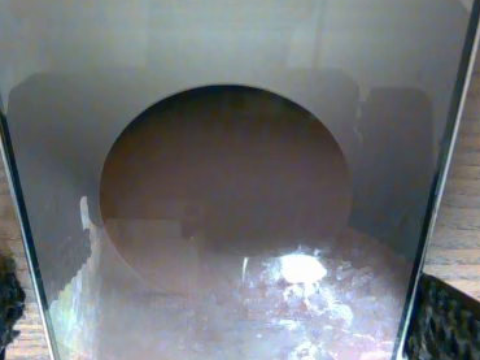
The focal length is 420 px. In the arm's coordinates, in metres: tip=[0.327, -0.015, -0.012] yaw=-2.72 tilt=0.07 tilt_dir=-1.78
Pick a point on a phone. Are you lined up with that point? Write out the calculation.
Phone: pixel (228, 52)
Going straight down, the gripper lands at: (206, 296)
Offset right in the image ≈ 0.004 m
Offset up in the image ≈ 0.055 m
Image right, in the arm's axes = (cos(yaw), sin(yaw)) = (cos(-2.72), sin(-2.72)) = (-0.912, -0.409)
Image up, in the arm's axes = (-sin(yaw), cos(yaw)) = (0.409, -0.912)
Move = offset right × image right + offset up × image up = 0.004 × (-0.912, -0.409) + 0.055 × (0.409, -0.912) = (0.019, -0.052) m
Goal = tip + move = (0.327, -0.015) + (0.019, -0.052) = (0.346, -0.067) m
Length of the move = √(0.019² + (-0.052)²) = 0.055 m
Lined up (within 0.02 m)? 0.055 ≥ 0.02, so no
